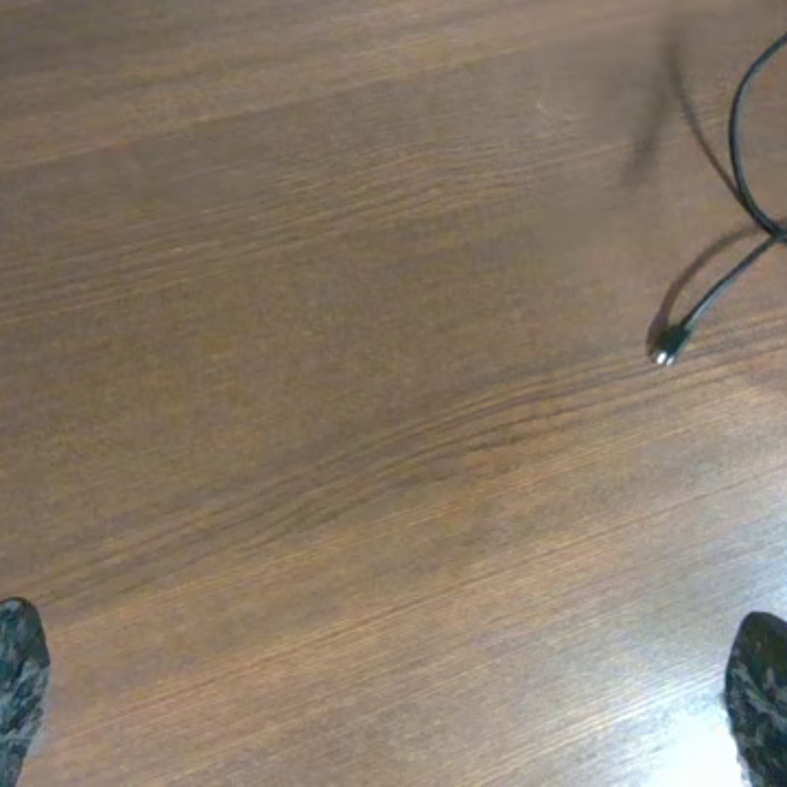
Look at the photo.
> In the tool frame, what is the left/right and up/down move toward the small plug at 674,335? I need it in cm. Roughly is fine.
right: 18 centimeters / down: 10 centimeters
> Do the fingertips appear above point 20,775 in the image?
yes
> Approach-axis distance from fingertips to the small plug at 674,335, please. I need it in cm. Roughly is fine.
38 centimeters
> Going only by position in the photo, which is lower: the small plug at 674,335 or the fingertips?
the fingertips
